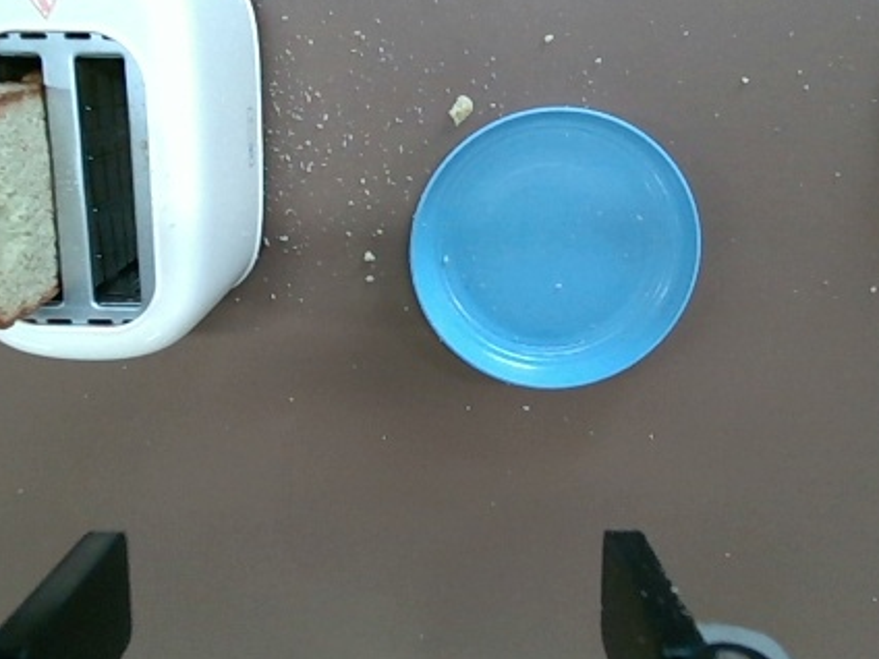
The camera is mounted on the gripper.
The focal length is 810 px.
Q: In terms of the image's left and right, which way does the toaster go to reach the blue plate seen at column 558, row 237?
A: right
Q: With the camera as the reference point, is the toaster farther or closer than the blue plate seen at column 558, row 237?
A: closer
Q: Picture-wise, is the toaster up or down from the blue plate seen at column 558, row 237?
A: up
